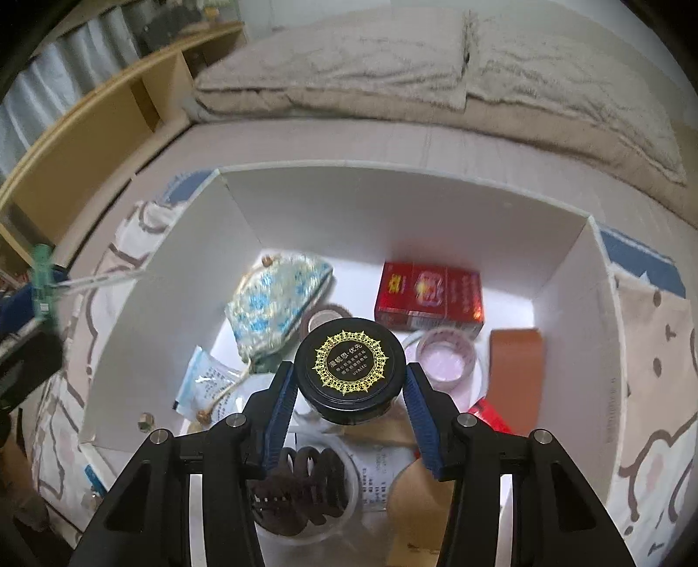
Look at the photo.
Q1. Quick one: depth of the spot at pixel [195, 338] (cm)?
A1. 21.9 centimeters

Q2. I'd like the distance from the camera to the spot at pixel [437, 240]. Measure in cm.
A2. 20.3 centimeters

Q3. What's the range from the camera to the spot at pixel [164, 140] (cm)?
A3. 55.2 centimeters

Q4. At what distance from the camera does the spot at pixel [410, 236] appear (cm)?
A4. 20.9 centimeters

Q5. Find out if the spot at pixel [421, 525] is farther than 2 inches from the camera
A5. Yes

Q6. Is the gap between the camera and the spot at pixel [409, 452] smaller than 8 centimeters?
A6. No

